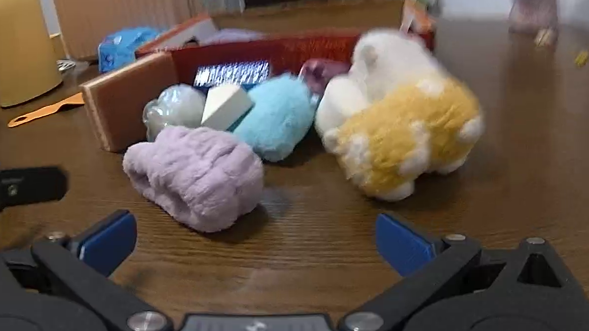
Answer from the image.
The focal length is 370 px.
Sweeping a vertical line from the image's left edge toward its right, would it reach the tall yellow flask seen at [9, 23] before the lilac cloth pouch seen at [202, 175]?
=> yes
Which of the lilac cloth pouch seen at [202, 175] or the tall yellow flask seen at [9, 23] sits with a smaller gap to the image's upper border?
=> the tall yellow flask
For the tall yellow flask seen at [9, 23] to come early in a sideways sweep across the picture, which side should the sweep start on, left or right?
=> left
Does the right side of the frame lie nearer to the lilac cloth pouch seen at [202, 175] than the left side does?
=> no
